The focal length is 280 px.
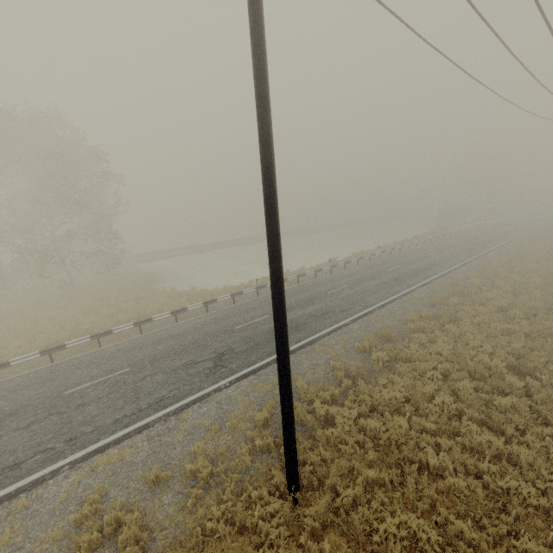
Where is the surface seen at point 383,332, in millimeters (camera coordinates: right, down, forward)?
(4770, 2491, 12359)

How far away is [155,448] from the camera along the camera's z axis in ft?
25.9

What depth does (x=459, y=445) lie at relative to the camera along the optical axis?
22.7ft

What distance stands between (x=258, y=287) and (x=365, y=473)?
14360mm

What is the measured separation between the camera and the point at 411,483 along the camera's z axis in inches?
241

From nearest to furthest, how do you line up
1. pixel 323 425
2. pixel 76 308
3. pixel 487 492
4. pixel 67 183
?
pixel 487 492, pixel 323 425, pixel 76 308, pixel 67 183

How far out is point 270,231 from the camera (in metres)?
4.71

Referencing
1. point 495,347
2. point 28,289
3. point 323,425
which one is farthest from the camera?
point 28,289

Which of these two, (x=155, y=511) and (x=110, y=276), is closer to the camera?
(x=155, y=511)

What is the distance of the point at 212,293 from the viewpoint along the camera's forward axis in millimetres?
22031

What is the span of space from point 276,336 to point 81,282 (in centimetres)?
3333

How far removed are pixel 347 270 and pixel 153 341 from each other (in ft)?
57.6

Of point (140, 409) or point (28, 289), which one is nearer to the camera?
point (140, 409)

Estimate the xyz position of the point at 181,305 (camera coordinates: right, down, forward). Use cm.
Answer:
(-667, 202, 1933)

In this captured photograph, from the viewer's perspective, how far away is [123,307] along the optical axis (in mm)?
20453

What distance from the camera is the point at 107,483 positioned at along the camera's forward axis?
6980 mm

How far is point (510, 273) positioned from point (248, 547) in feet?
81.3

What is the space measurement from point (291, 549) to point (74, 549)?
4.40 metres

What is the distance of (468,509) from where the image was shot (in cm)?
578

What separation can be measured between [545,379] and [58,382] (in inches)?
703

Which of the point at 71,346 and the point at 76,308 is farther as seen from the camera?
the point at 76,308
